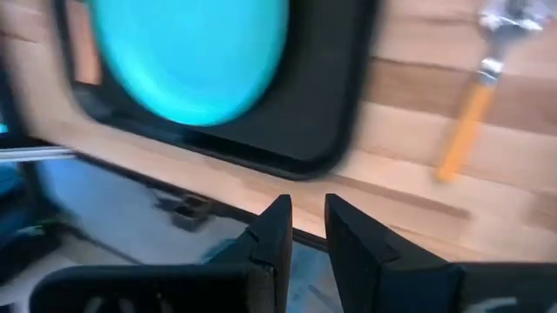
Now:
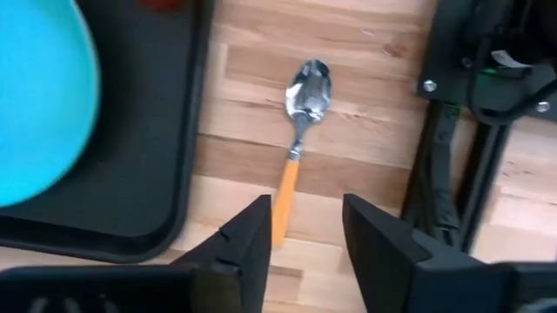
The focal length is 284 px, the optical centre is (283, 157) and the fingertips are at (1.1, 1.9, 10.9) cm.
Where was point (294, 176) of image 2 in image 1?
[481, 105]
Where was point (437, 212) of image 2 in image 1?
out of view
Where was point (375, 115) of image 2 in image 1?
out of view
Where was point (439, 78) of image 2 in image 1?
out of view
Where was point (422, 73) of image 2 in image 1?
out of view
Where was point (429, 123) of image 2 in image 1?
out of view
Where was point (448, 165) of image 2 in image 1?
out of view
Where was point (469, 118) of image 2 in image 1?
out of view
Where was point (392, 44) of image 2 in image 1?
out of view
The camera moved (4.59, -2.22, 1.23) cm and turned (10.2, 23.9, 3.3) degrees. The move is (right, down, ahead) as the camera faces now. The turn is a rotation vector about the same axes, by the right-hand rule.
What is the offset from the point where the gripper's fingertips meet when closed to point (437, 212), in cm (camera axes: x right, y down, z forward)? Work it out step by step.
Match in image 1: out of view, so can't triangulate
Depth ≈ 23.7 cm
Right of the camera = (x - centre x) × depth / focal length = (437 - 283) × 23.7 / 284 = 12.9 cm
Down from the camera = (y - centre y) × depth / focal length = (212 - 157) × 23.7 / 284 = 4.6 cm
Offset = (right, down, depth) - fingertips = (12.9, 4.6, 23.7) - (1.1, 1.9, 10.9) = (11.8, 2.7, 12.8) cm
Would the fingertips close on that exact spot? no
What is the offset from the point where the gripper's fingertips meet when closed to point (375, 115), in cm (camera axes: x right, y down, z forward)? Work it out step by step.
Match in image 1: out of view, so can't triangulate
Depth ≈ 27.9 cm
Right of the camera = (x - centre x) × depth / focal length = (375 - 283) × 27.9 / 284 = 9.0 cm
Down from the camera = (y - centre y) × depth / focal length = (115 - 157) × 27.9 / 284 = -4.1 cm
Offset = (right, down, depth) - fingertips = (9.0, -4.1, 27.9) - (1.1, 1.9, 10.9) = (7.9, -6.0, 17.0) cm
Would the fingertips close on that exact spot? no
